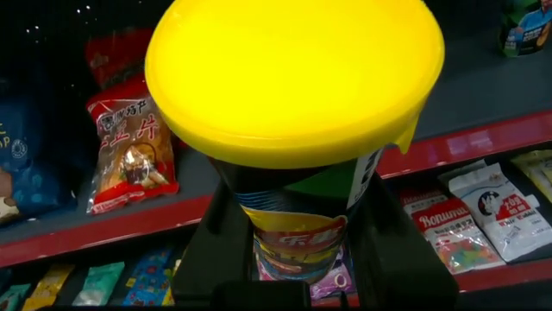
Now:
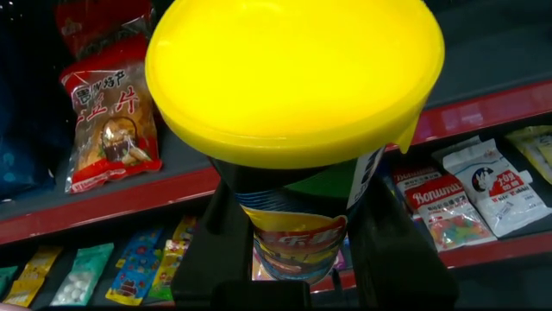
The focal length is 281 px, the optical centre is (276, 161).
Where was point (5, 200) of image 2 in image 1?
[30, 219]
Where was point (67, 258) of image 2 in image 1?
[79, 277]
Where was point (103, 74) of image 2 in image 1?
[126, 103]
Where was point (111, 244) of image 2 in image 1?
[122, 263]
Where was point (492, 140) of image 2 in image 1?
[497, 164]
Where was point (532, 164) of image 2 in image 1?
[539, 189]
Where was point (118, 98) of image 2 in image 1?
[140, 125]
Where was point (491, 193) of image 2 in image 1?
[497, 217]
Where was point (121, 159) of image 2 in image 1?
[140, 182]
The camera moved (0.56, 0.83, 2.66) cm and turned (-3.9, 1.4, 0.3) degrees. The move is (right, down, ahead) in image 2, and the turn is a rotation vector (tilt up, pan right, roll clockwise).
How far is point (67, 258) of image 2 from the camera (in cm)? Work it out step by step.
Same point in image 1: (79, 277)
Lens distortion: small
Corrected for the turn = (79, 277) rotated by (3.9, -1.4, -0.3) degrees = (74, 258)
Shift in x = 74 - 67 = 7 px, too small to triangulate
Estimated depth ~ 93.6 cm
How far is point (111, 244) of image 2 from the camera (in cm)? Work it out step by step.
Same point in image 1: (122, 263)
Lens distortion: small
Corrected for the turn = (122, 263) rotated by (3.9, -1.4, -0.3) degrees = (117, 244)
Shift in x = 117 - 111 = 6 px, too small to triangulate
Estimated depth ~ 91.6 cm
